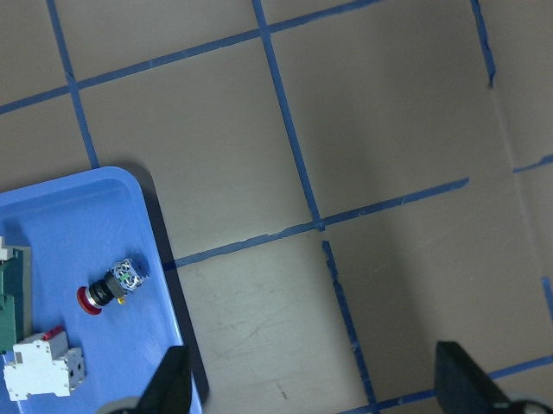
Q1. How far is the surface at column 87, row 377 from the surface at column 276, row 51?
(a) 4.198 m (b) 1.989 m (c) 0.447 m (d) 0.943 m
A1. (c)

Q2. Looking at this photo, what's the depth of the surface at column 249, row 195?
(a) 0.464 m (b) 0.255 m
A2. (a)

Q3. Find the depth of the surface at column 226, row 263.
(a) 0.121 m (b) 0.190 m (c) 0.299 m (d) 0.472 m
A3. (d)

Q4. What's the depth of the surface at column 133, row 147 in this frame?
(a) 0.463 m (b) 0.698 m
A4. (a)

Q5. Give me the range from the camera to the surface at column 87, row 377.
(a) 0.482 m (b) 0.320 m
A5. (a)

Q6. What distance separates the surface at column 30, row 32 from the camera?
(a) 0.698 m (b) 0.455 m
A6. (b)

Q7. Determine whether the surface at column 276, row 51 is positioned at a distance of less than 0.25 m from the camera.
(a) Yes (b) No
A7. (b)

